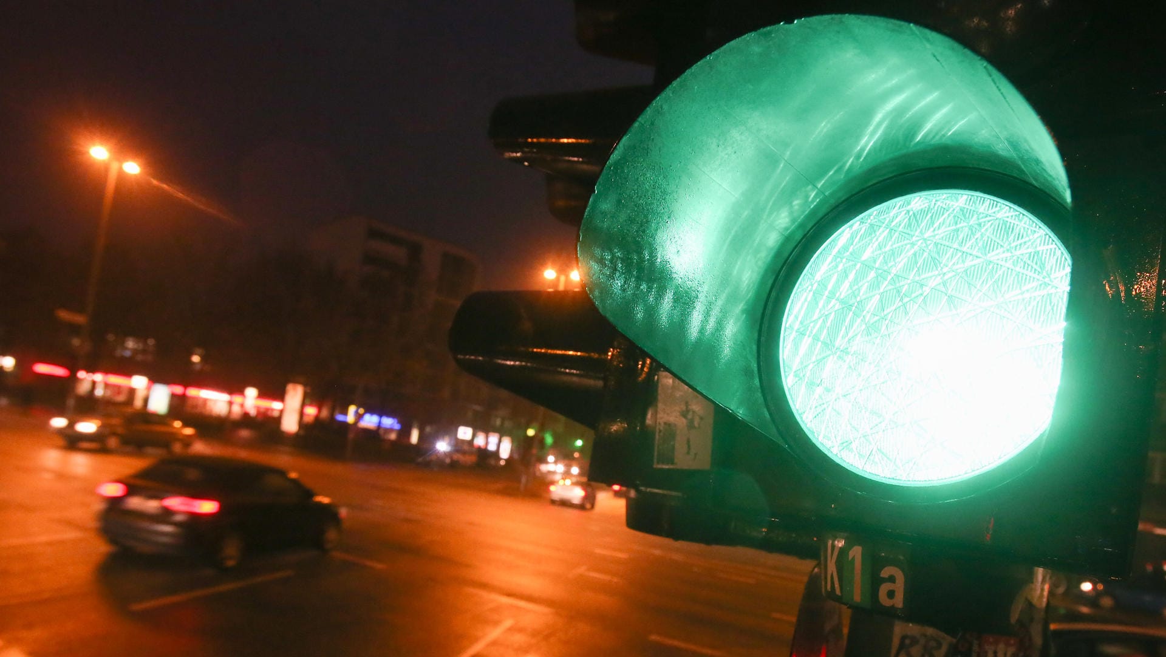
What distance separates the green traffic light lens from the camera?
approx. 58.1 cm

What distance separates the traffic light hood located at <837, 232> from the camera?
approx. 60.8 cm

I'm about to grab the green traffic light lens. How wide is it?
approx. 19.4 cm

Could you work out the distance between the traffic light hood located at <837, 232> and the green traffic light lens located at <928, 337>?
approx. 8.8 cm

